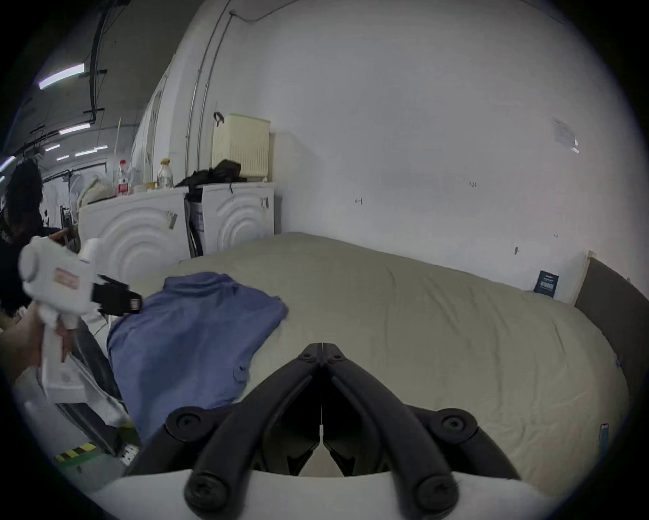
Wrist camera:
Looking through the camera, the point at (299,319) is about 44.3 cm away.
In this image, the depth of the point at (372,381) is roughly 6.8 cm.
The depth of the point at (255,342) is 35.7 cm.
Of the point at (292,155) and the point at (155,281), the one farther from the camera is the point at (292,155).
The camera sees the point at (445,144) at a depth of 75.8 cm.
Measured from the camera, the point at (479,245) is 80.2 cm away.
A straight line from the point at (479,245) to the point at (255,342) would be 109.1 cm long.
